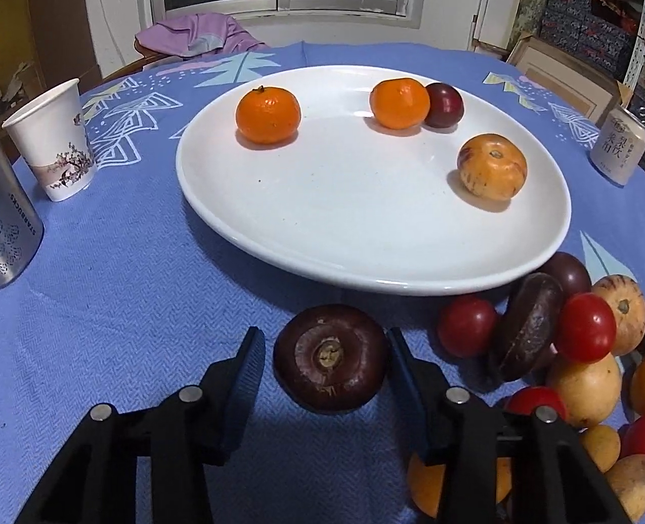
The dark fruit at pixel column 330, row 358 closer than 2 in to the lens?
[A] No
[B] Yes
[A]
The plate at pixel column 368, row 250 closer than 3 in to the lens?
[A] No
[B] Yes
[A]
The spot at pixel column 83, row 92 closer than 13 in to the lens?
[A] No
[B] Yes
[A]
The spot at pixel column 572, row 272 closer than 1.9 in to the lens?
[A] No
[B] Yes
[A]
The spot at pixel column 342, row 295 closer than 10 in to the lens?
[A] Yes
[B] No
[A]
